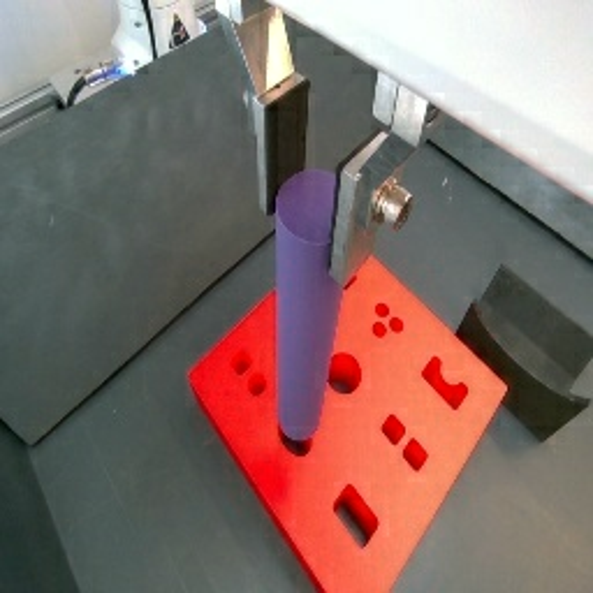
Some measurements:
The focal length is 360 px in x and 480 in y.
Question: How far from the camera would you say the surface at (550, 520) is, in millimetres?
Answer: 350 mm

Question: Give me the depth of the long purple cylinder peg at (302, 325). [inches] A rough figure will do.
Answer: 7 in

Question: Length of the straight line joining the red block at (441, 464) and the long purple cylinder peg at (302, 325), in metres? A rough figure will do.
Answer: 0.22 m

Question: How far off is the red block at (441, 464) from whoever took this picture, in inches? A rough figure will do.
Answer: 13 in

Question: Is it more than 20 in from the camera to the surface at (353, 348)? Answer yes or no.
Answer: No

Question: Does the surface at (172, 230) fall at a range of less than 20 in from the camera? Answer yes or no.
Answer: Yes

